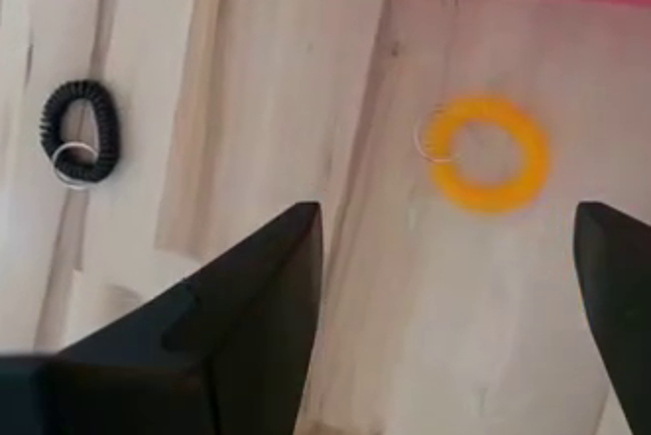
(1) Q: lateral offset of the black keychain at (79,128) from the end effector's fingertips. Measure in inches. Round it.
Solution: Left by 7 in.
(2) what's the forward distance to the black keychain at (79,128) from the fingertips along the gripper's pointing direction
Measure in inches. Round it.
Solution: 8 in.
